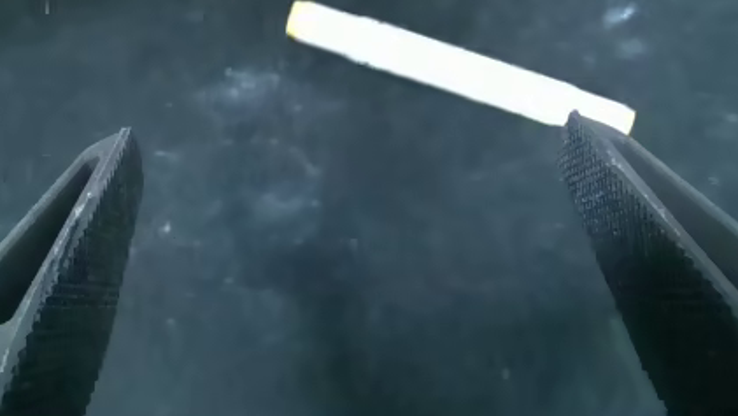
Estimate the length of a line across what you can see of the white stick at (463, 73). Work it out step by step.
Physical size ≈ 15.3 cm
Endpoints: (289, 16), (629, 127)
Size in pixels = √((629 − 289)² + (127 − 16)²) = 358 px
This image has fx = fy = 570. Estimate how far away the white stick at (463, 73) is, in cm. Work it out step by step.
Distance from the camera = focal length × physical size ÷ size in pixels = 570 × 15.3 ÷ 358 = 24.4 cm
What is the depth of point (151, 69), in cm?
24.3
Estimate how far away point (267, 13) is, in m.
0.25
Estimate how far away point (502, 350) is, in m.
0.24
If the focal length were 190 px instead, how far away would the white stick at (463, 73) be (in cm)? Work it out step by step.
Distance from the camera = focal length × physical size ÷ size in pixels = 190 × 15.3 ÷ 358 = 8.1 cm
